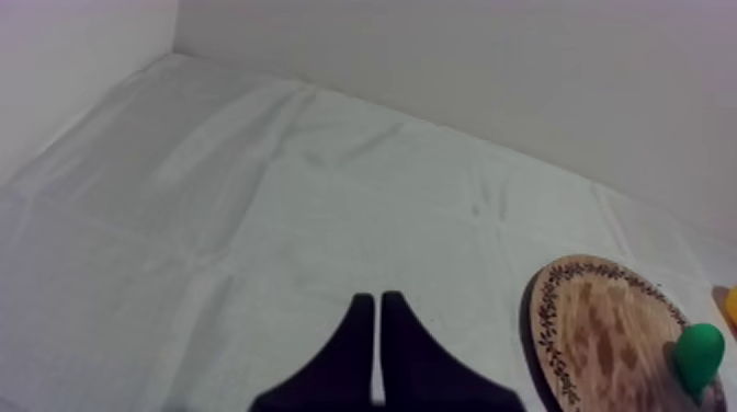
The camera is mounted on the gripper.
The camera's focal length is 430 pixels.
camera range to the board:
368 mm
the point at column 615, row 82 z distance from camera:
588 mm
